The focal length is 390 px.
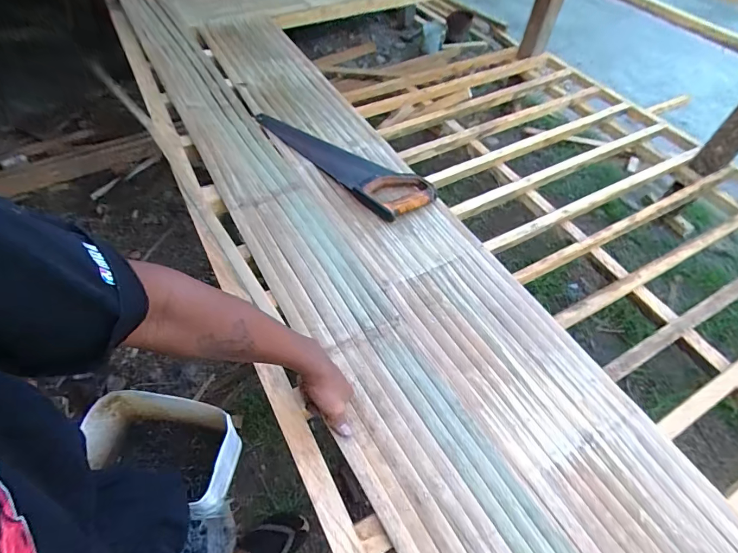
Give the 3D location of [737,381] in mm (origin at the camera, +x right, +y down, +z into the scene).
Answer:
(1048, 299, 1095)

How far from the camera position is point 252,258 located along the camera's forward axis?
0.75m

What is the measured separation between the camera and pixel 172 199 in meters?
1.93

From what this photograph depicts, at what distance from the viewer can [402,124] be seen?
5.954 ft

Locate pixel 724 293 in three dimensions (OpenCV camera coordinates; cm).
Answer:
(117.9, 5.7, 127.8)

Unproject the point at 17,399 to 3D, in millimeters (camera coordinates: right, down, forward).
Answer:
(-198, 69, 217)

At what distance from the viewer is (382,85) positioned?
1970mm

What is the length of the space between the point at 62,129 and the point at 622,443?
2893mm

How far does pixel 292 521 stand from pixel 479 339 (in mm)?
900

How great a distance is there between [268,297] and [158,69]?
2.854 ft

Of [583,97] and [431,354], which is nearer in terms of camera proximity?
[431,354]

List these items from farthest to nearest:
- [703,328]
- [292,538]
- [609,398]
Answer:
1. [703,328]
2. [292,538]
3. [609,398]

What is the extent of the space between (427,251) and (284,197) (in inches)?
13.15

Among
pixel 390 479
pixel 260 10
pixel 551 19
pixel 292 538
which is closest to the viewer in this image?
pixel 390 479

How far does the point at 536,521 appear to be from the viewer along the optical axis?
0.50 meters

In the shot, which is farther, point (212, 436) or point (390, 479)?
point (212, 436)

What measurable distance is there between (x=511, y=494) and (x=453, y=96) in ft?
5.63

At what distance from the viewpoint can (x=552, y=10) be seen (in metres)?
2.06

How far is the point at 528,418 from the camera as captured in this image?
573mm

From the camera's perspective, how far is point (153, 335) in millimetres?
335

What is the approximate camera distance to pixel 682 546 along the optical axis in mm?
486

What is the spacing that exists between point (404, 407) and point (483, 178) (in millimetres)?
1652

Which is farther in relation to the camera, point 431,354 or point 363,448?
point 431,354
